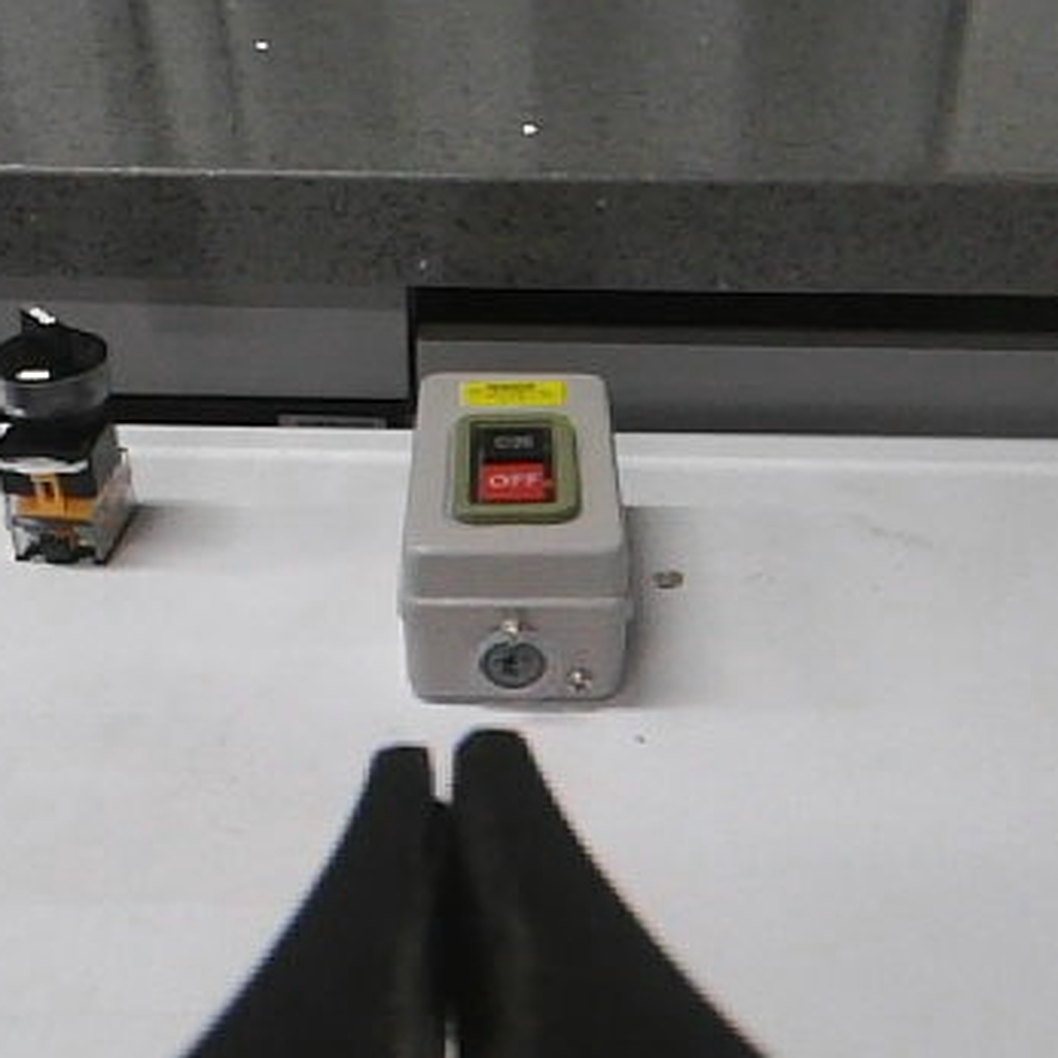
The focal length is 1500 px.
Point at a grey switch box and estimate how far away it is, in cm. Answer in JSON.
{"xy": [516, 602], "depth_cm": 37.7}
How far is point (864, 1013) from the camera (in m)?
0.31
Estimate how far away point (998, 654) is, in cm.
41.2
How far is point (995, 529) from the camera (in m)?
0.47
